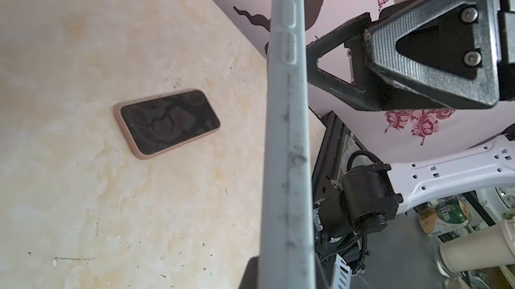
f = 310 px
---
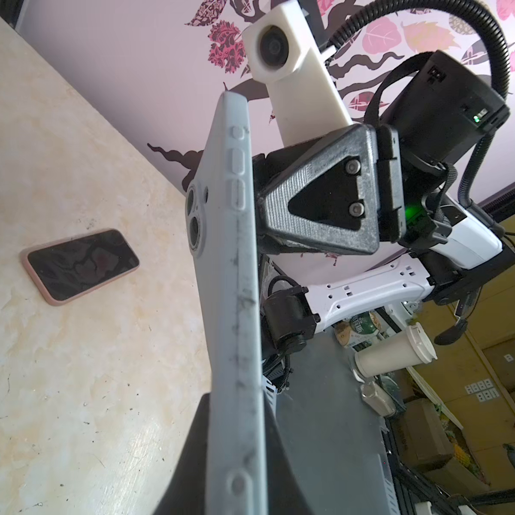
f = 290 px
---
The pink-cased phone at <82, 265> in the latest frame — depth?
about 39.1 cm
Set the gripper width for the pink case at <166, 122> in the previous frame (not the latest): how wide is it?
about 7.4 cm
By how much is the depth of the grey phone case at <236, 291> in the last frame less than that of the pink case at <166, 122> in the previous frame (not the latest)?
36.0 cm
